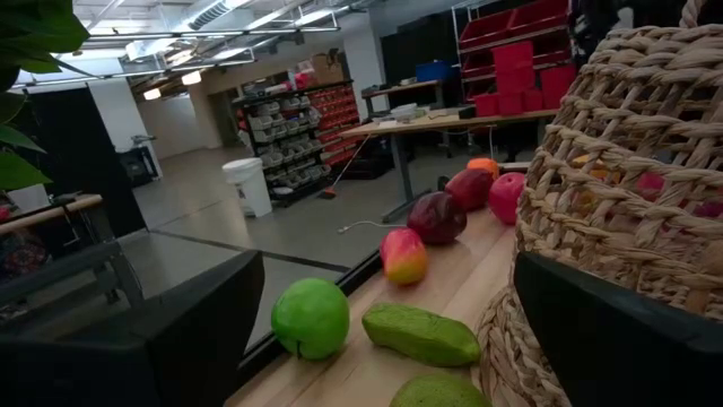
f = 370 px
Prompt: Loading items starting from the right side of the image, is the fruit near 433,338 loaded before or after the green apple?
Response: Before

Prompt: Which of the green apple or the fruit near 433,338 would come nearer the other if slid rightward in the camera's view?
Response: The green apple

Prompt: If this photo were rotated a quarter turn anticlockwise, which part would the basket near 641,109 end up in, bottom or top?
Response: Top

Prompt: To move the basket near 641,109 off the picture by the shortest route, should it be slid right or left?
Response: Right

